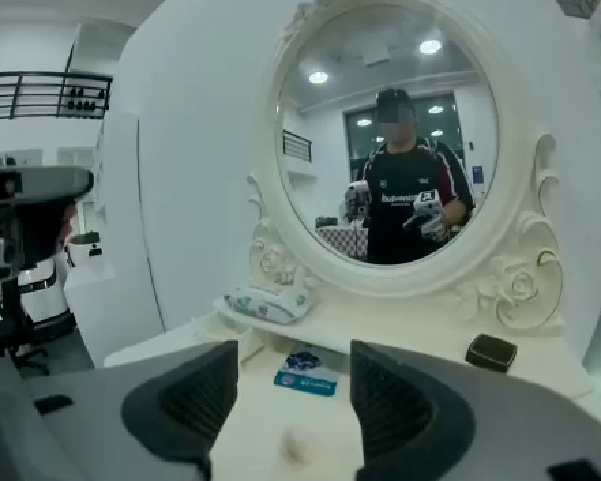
**Point to a packet.**
(308,372)

